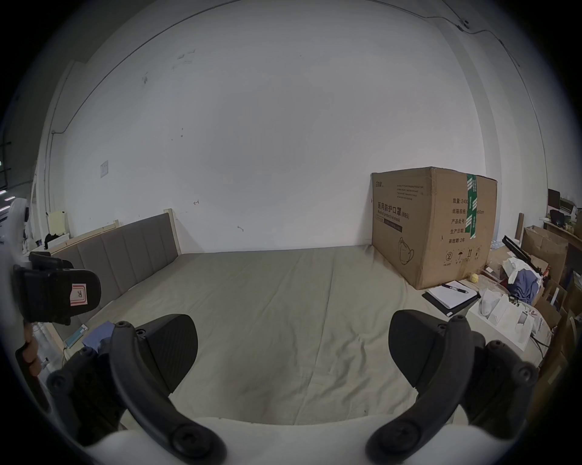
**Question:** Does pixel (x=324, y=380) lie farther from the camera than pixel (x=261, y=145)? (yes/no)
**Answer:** no

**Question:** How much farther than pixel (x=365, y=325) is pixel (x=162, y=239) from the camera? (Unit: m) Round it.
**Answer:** ~0.58 m

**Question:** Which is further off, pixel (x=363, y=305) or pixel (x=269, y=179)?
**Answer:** pixel (x=269, y=179)

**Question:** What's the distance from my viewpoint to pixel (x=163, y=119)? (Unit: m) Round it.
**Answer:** ~0.97 m

